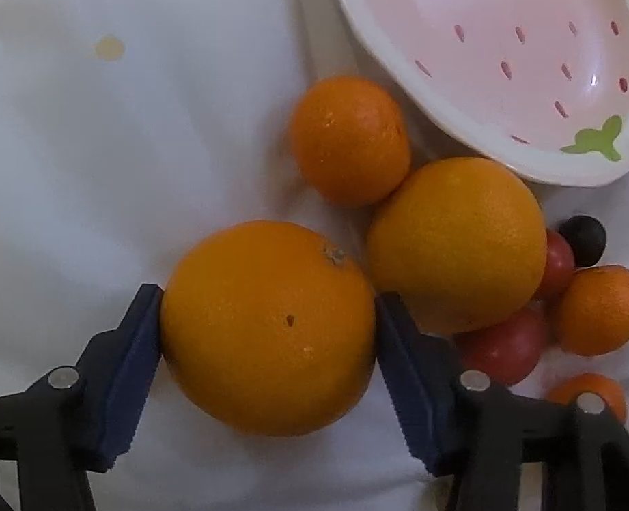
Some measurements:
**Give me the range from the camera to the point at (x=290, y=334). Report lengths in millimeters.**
Looks like 96 millimeters.

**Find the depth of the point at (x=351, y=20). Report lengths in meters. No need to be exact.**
Maybe 0.13 meters.

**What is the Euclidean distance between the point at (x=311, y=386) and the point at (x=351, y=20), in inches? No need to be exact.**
Around 4 inches, point to point.

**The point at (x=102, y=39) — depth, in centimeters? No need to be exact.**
11 centimeters, roughly.

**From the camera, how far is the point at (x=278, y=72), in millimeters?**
Depth: 137 millimeters.

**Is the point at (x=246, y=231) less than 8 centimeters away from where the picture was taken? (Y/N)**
N.

